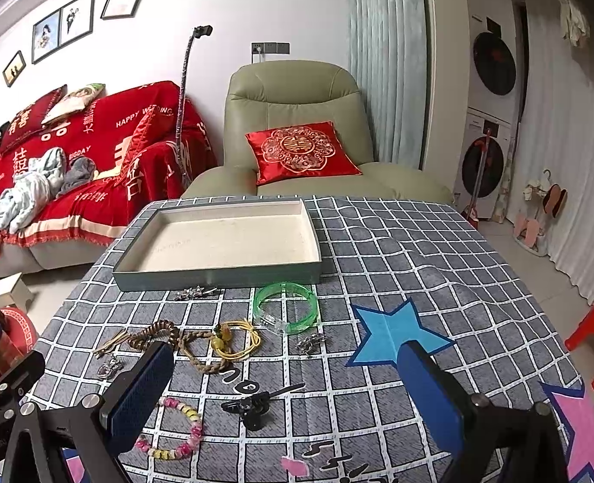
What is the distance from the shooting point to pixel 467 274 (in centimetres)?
36.2

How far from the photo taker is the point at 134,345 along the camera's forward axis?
0.229 m

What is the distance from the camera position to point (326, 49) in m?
1.519

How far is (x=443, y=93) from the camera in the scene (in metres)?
1.028

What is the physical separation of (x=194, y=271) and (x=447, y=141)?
1381 millimetres

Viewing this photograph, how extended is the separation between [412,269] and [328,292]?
0.466ft

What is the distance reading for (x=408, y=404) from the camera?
194 millimetres

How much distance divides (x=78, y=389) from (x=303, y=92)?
57.22 inches

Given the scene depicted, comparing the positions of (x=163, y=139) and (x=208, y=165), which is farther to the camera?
(x=208, y=165)

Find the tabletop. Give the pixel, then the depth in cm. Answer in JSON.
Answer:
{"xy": [378, 250], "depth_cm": 41.3}

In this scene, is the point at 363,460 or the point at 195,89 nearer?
the point at 363,460

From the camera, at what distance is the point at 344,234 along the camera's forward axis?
452mm

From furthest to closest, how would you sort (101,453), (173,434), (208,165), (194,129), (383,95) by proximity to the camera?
(208,165) → (194,129) → (383,95) → (173,434) → (101,453)

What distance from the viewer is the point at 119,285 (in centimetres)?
31.1

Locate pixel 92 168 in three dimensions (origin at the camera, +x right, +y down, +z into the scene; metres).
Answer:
(-1.215, -0.479, 1.211)

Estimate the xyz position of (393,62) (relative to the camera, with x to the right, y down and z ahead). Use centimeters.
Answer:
(49.1, -91.7, 106.3)

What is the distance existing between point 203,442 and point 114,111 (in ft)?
5.925

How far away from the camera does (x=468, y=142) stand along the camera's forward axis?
1437 millimetres
